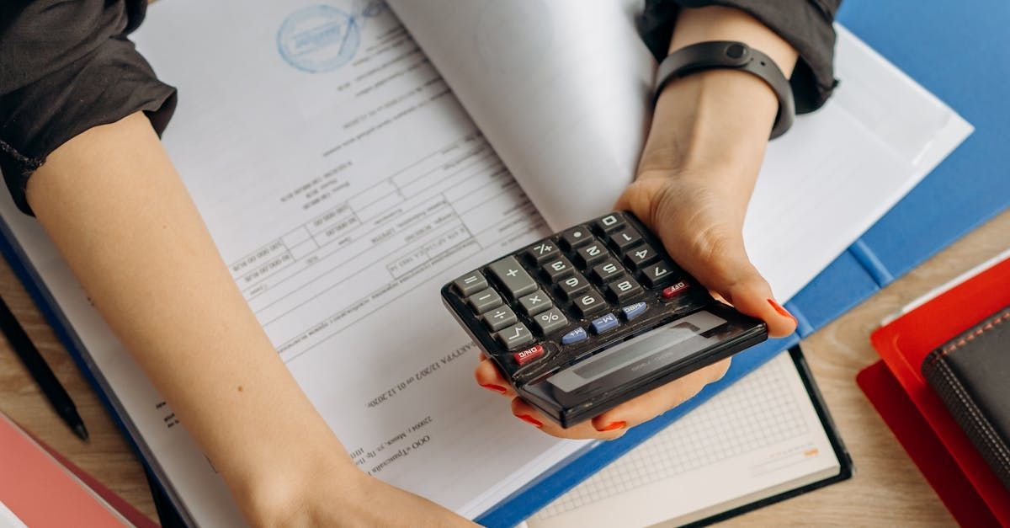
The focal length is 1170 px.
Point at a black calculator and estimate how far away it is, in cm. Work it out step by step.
Position in the image: (596, 318)
Edges: (448, 306), (766, 328)
Apparent span = √((766 − 448)² + (328 − 306)²) = 319 px
Real span ≈ 14.6 cm
Distance from the camera = focal length × real span ÷ apparent span = 1170 × 14.6 ÷ 319 = 53.5 cm
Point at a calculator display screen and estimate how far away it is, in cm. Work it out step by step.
Position in the image: (641, 353)
Edges: (556, 387), (724, 321)
Apparent span = √((724 − 556)² + (387 − 321)²) = 180 px
Real span ≈ 7.9 cm
Distance from the camera = focal length × real span ÷ apparent span = 1170 × 7.9 ÷ 180 = 51.4 cm
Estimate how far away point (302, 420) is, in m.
0.552
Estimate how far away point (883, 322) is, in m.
0.644
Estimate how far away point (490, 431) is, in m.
0.580
